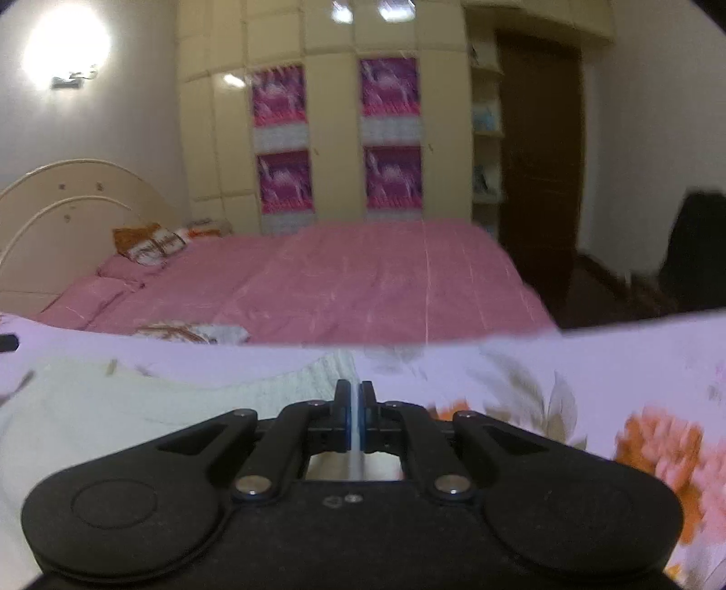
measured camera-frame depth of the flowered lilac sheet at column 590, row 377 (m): 0.21
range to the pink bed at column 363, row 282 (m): 1.04
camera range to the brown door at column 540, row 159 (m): 2.21
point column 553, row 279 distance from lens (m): 2.26
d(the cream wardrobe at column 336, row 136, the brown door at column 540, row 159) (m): 1.61
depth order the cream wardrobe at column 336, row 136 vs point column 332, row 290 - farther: cream wardrobe at column 336, row 136
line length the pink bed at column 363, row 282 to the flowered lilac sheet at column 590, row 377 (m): 0.86
